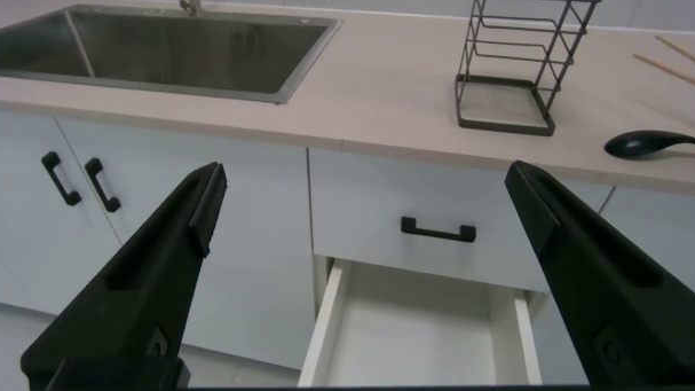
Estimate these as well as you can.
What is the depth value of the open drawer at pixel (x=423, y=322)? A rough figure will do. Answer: around 72 centimeters
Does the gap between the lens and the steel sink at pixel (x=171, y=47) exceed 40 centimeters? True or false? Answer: true
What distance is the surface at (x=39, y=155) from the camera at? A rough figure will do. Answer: around 60 centimeters
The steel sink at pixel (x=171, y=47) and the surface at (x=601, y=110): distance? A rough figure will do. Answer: around 90 centimeters
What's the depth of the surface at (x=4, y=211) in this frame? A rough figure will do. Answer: around 72 centimeters
